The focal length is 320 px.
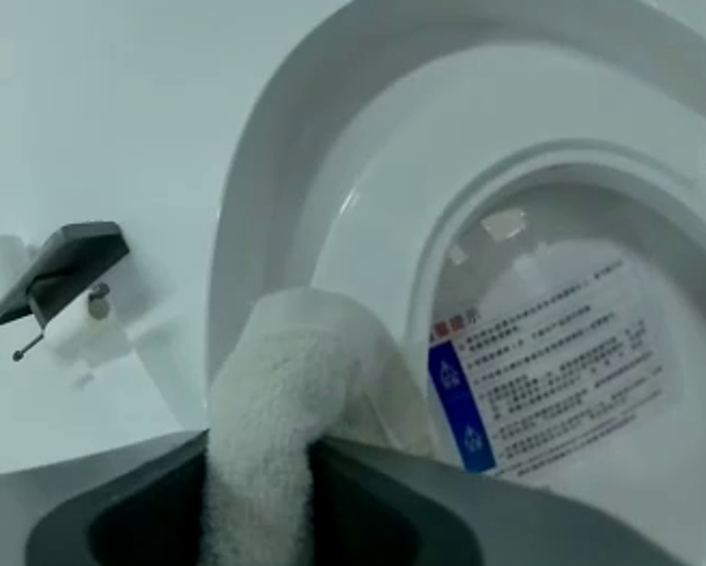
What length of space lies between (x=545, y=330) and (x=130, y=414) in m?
0.474

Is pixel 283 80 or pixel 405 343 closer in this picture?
pixel 405 343

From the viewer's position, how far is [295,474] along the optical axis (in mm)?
90

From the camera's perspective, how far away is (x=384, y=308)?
0.144 m

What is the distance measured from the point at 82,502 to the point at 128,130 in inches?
17.34

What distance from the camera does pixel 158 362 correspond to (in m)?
0.370

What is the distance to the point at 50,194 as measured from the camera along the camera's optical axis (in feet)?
1.154

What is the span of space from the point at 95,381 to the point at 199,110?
0.460 m

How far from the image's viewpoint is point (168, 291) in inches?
14.57

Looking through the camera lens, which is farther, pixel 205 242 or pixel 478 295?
pixel 205 242

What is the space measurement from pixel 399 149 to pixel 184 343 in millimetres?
361

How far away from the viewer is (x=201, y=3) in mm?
288

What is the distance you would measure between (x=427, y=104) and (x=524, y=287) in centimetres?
11.6

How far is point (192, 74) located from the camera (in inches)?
12.16

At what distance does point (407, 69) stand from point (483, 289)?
5.43 inches

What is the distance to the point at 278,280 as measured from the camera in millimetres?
178

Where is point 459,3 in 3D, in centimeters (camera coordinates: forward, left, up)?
(16.5, -7.5, 16.5)

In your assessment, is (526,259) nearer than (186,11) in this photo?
Yes

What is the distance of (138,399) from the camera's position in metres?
0.353

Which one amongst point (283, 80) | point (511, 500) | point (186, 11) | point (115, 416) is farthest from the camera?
point (115, 416)

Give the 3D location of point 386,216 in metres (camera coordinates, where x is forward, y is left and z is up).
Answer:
(0.153, -0.016, 0.031)

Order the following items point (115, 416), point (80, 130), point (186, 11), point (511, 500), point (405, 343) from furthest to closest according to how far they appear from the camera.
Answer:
1. point (115, 416)
2. point (80, 130)
3. point (186, 11)
4. point (405, 343)
5. point (511, 500)

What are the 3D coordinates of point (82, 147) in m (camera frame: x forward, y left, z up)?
(0.334, 0.369, 0.198)
